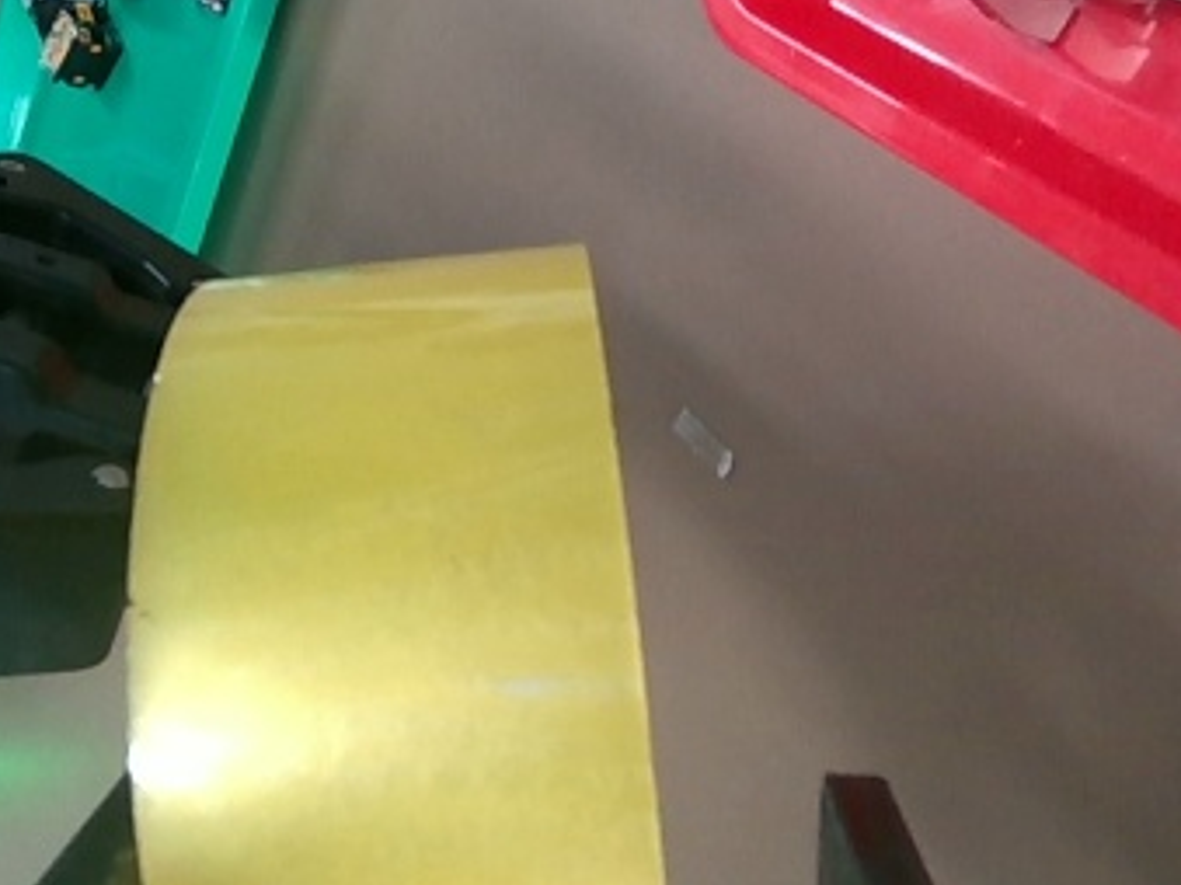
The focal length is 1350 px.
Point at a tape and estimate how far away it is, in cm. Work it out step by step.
Position in the image: (405, 681)
Edges: (131, 737), (647, 686)
Size in pixels = sqrt((647 - 131)^2 + (737 - 686)^2) = 519 px
Physical size ≈ 4.7 cm
Depth = focal length * physical size / size in pixels = 1350 * 4.7 / 519 = 12.2 cm
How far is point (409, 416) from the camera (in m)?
0.133
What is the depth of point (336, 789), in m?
0.120
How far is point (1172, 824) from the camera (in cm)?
33.7
